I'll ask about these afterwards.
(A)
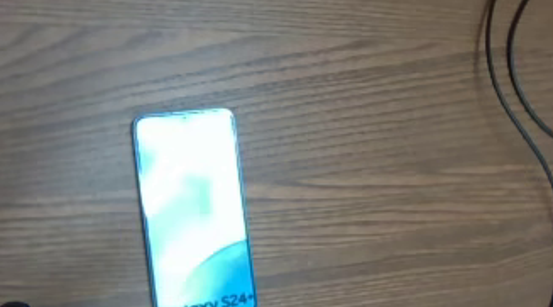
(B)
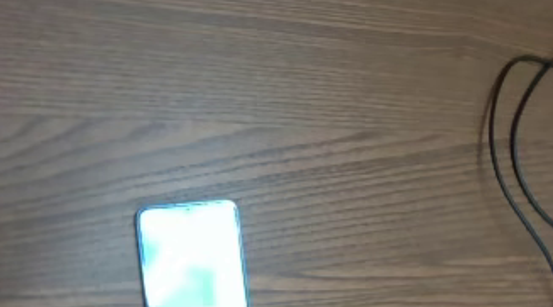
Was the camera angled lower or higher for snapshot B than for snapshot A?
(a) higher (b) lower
a
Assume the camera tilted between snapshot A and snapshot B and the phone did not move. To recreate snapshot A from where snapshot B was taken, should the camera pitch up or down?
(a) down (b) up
a
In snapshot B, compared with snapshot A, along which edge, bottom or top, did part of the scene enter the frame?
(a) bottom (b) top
b
